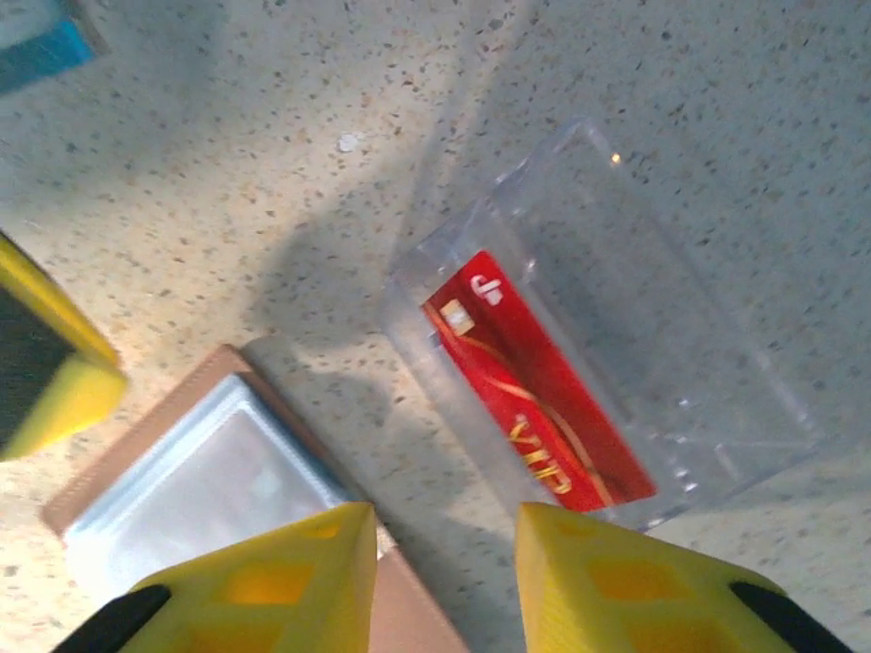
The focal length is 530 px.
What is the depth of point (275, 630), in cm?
5.6
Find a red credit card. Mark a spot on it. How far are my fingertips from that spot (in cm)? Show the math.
Where the fingertips would meet: at (445, 529), depth ~ 9.3 cm
Red credit card: at (549, 415), depth ~ 16.1 cm
Forward = object depth - fingertip depth = 16.1 - 9.3 = 6.8 cm
Right of the fingertips ~ 3.2 cm
Down from the fingertips ~ -0.9 cm
Distance = sqrt(forward**2 + right**2 + down**2) = sqrt(6.8**2 + 3.2**2 + (-0.9)**2) = 7.6 cm
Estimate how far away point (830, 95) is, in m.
0.188
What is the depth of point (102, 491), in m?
0.204
